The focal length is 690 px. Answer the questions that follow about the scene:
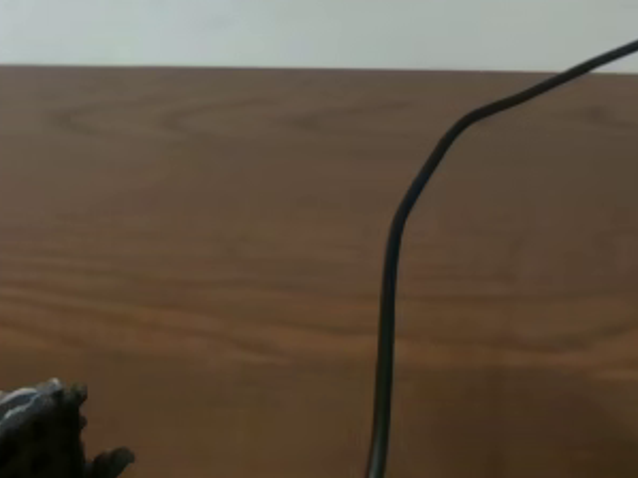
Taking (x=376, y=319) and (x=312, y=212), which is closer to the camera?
(x=376, y=319)

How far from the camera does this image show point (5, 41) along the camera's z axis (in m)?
0.667

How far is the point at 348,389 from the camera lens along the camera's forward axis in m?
0.320

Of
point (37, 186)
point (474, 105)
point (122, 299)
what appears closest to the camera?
point (122, 299)

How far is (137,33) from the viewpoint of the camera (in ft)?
2.105

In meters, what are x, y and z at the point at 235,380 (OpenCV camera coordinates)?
(-0.037, 0.064, 0.333)

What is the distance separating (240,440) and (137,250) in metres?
0.158

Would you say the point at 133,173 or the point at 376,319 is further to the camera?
the point at 133,173

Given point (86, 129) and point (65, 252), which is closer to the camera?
point (65, 252)

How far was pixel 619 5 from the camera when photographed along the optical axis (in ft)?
1.780

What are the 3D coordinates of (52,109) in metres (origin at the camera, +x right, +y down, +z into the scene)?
(-0.217, -0.108, 0.593)

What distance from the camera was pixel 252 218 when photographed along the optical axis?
438mm

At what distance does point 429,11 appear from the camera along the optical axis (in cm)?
57.7

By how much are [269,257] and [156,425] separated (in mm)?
121

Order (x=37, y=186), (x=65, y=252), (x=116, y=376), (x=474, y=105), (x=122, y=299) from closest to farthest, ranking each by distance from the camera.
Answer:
1. (x=116, y=376)
2. (x=122, y=299)
3. (x=65, y=252)
4. (x=37, y=186)
5. (x=474, y=105)

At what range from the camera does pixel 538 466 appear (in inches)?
10.92

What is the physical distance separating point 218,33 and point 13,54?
0.655ft

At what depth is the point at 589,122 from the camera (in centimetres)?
50.4

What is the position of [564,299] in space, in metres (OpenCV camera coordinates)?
(0.128, 0.032, 0.353)

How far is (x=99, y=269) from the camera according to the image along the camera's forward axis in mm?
410

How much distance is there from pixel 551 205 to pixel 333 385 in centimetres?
18.9

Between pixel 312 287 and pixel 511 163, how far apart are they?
0.179 m

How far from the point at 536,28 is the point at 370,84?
0.152 m
